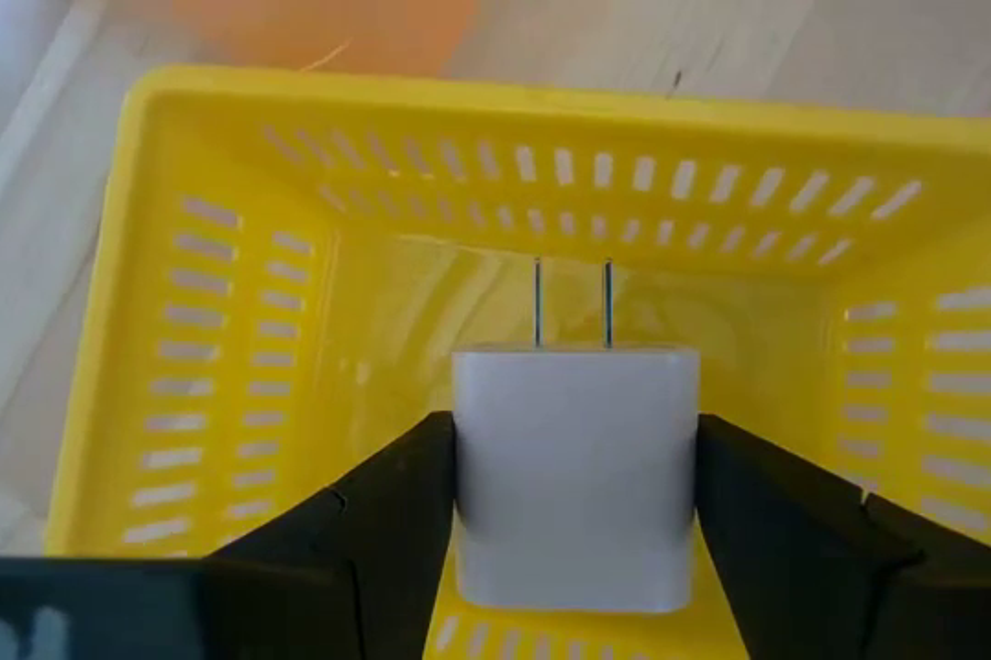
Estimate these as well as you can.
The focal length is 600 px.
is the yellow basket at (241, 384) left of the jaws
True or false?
true
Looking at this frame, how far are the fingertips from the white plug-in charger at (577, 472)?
Straight-line range from the fingertips to the white plug-in charger at (577, 472): 0.010 metres.
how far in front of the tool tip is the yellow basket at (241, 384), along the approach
Depth-wise, along the approach, the yellow basket at (241, 384) lies in front of the fingers by 0.023 metres.
